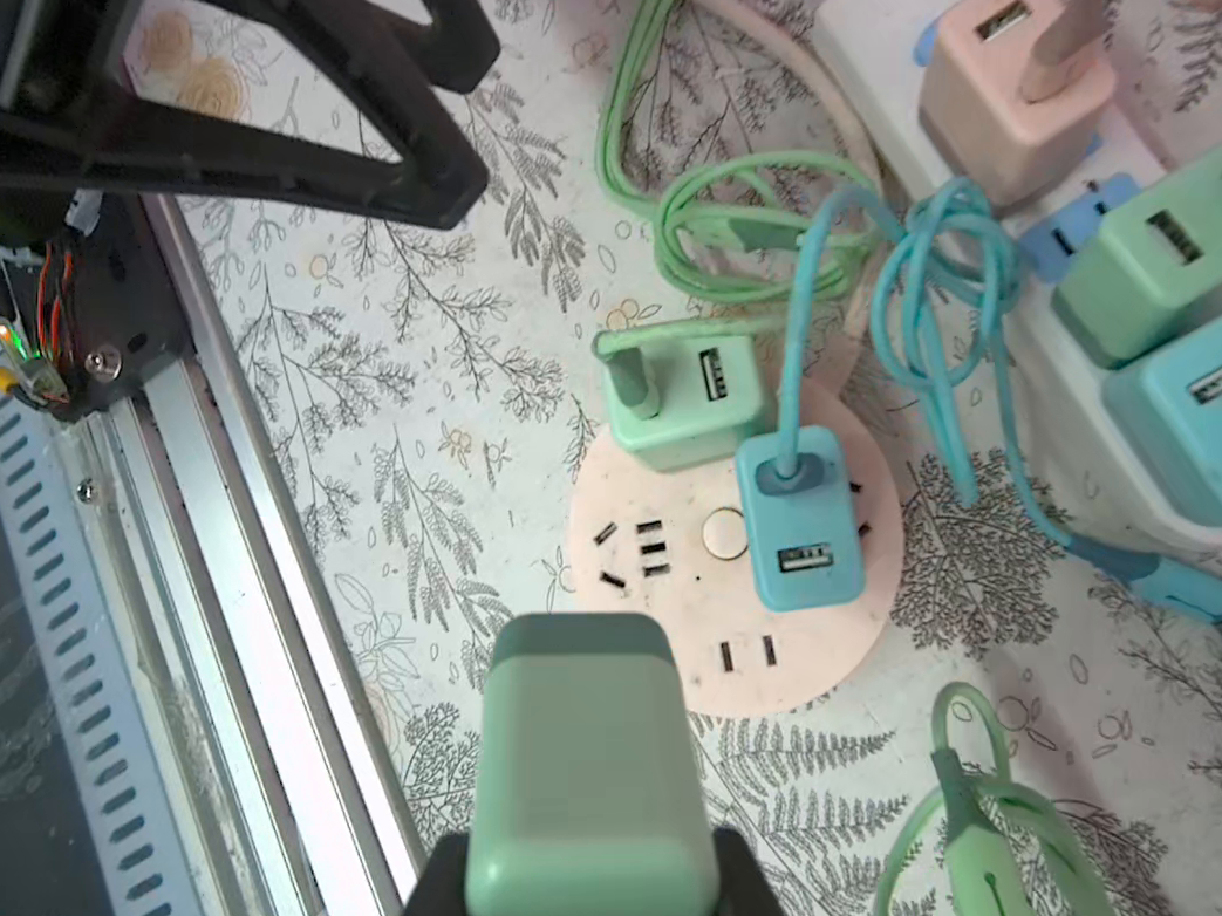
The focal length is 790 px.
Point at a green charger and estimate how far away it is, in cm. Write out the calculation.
Position in the image: (594, 882)
Edge pixels: (465, 882), (718, 882)
Size in the image = 718 − 465 = 253 px
Actual size ≈ 2.5 cm
Distance from the camera = focal length × actual size / size in the image = 790 × 2.5 / 253 = 7.8 cm
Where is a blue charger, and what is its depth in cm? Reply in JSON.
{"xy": [1210, 400], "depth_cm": 16.9}
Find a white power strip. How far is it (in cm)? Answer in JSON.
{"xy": [875, 19], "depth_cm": 24.1}
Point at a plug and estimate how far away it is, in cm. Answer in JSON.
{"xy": [1016, 141], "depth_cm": 18.4}
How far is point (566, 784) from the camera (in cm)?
8.3
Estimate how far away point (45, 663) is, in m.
0.335
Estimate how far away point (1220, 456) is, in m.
0.167
